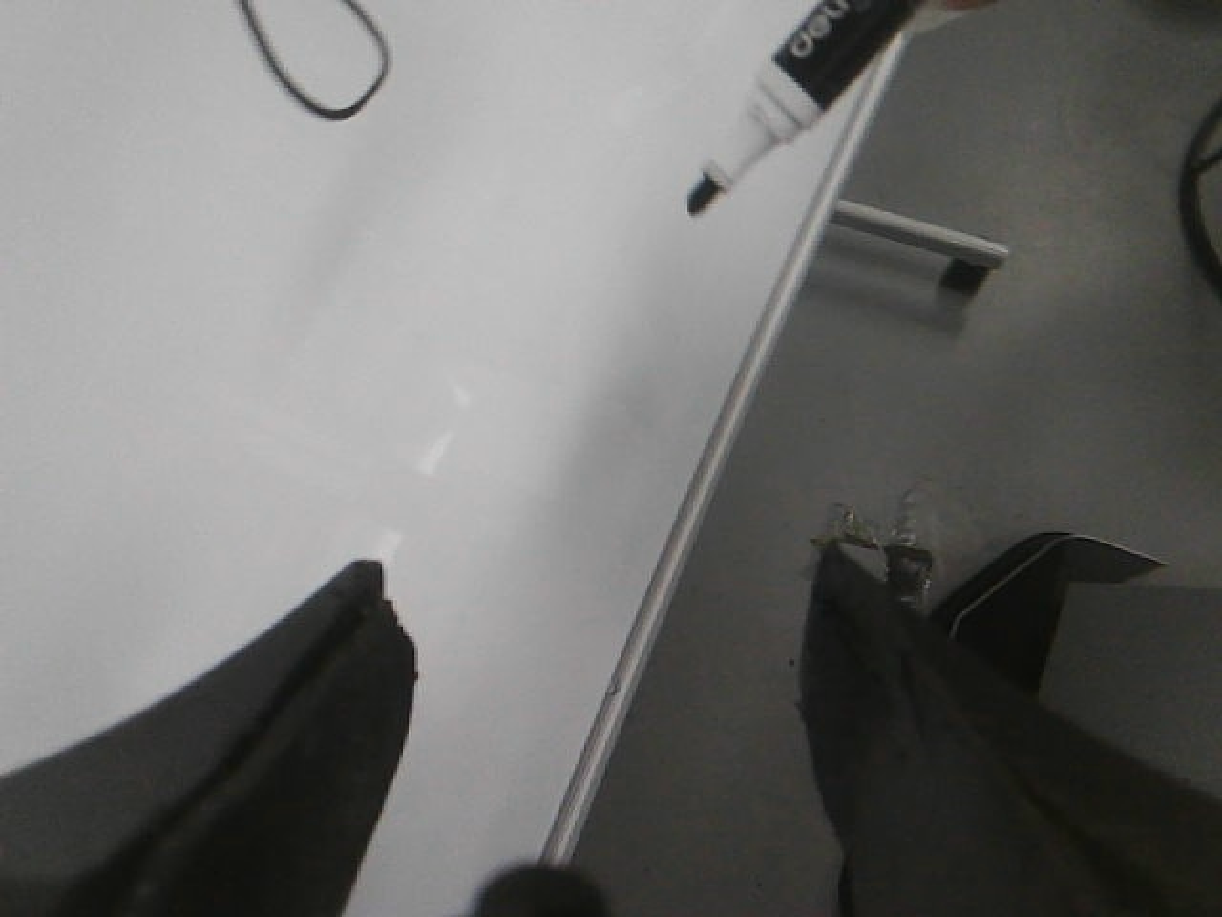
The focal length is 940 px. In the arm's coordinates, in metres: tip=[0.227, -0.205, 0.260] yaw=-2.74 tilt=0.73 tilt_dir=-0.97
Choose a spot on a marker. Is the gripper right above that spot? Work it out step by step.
Marker: pixel (837, 39)
Going straight down, the gripper lands at: (736, 767)
Gap right in the image ~ 0.037 m
Gap up in the image ~ 0.119 m
Image right, in the arm's axes = (cos(yaw), sin(yaw)) = (cos(-2.74), sin(-2.74)) = (-0.920, -0.391)
Image up, in the arm's axes = (-sin(yaw), cos(yaw)) = (0.391, -0.920)
Move = gap right * image right + gap up * image up = 0.037 * (-0.920, -0.391) + 0.119 * (0.391, -0.920) = (0.012, -0.124) m
New position = tip + move = (0.227, -0.205) + (0.012, -0.124) = (0.239, -0.329) m
Distance to move = sqrt(0.012**2 + (-0.124)**2) = 0.125 m
Lined up (within 0.02 m)? 0.125 >= 0.02, so no
